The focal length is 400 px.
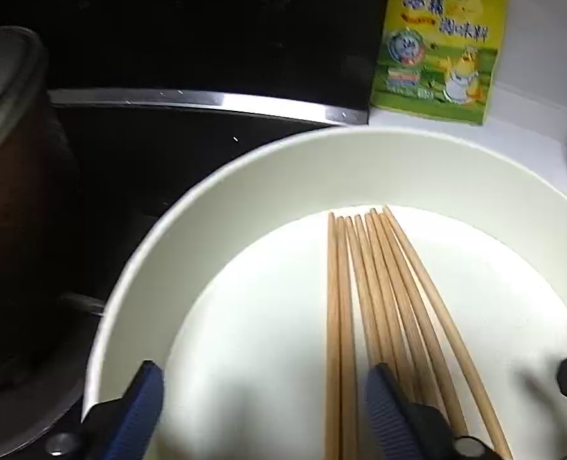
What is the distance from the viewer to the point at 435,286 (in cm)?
22.0

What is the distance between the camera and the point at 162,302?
176mm

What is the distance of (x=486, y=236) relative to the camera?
24.5 cm

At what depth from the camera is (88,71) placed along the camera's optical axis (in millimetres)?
365

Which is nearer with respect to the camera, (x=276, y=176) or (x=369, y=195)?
(x=276, y=176)

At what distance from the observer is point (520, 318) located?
208 mm

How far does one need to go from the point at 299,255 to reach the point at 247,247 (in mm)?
31

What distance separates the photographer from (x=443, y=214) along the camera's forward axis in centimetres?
25.2

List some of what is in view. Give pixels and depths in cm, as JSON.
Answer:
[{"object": "plate", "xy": [151, 287], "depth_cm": 16.4}, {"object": "yellow seasoning pouch", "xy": [442, 38], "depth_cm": 32.7}]

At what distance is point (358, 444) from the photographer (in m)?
0.163

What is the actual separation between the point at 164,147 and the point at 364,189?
182 mm

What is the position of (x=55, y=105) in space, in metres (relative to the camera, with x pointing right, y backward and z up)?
(-0.257, -0.380, 0.149)

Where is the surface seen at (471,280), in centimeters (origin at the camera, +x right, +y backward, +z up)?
(11.7, -22.4, -2.9)

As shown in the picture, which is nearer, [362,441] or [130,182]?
[362,441]

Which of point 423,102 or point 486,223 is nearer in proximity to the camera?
point 486,223

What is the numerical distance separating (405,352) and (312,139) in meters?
0.124

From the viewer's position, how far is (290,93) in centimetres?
35.5

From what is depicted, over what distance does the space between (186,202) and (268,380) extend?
94 millimetres
